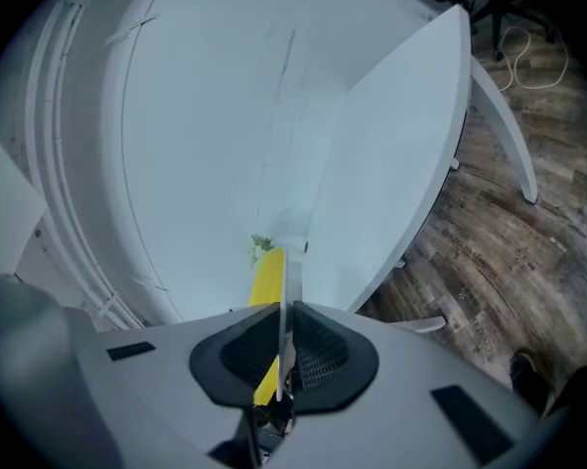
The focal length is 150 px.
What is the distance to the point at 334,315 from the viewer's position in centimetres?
8.7

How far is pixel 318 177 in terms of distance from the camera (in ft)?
2.407

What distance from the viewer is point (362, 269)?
0.283 meters

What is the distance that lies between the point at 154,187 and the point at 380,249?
50.94 inches

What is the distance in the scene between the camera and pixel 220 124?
0.595 m

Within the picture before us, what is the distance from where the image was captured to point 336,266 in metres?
0.406

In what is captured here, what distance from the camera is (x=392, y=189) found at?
0.227 metres

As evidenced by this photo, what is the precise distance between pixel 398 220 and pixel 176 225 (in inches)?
50.12

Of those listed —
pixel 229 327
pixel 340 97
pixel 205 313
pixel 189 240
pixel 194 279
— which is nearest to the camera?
pixel 229 327

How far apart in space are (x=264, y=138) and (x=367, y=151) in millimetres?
524

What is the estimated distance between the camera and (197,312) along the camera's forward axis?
5.507 ft

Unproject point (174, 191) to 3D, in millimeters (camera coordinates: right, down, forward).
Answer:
(-781, -284, 791)

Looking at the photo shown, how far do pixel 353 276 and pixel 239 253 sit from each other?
0.908 meters

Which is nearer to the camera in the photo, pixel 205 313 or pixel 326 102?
pixel 326 102

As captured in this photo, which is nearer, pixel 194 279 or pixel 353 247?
pixel 353 247

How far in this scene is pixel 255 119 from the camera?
23.12 inches

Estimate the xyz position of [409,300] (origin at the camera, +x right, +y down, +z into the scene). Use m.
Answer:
(0.837, 0.479, 0.868)

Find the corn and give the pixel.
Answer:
(266, 276)
